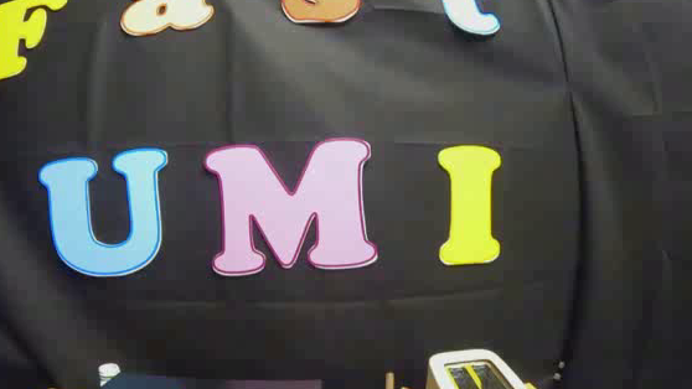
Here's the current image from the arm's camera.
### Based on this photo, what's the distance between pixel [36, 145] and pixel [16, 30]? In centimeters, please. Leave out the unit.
45.0

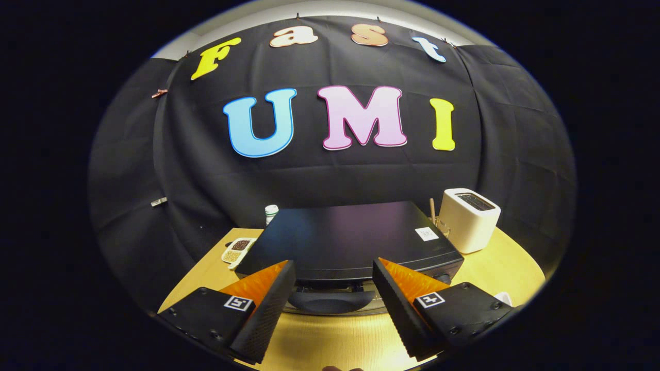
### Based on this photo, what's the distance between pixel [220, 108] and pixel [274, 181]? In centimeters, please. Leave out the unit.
47.0

